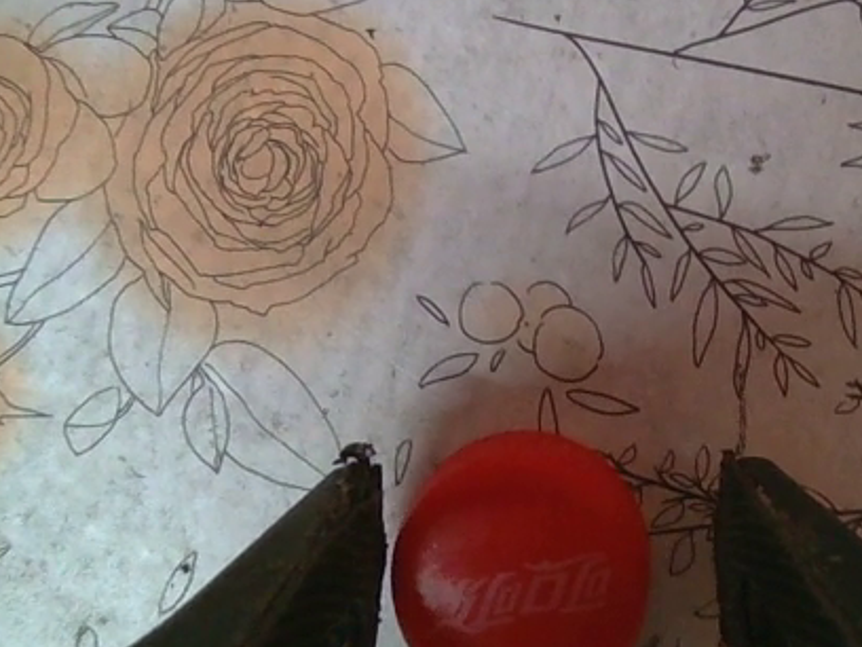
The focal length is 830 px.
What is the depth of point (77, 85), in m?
0.113
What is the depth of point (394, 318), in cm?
10.6
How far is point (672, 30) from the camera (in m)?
0.106
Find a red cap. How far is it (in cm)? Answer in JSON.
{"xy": [525, 569], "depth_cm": 8.7}
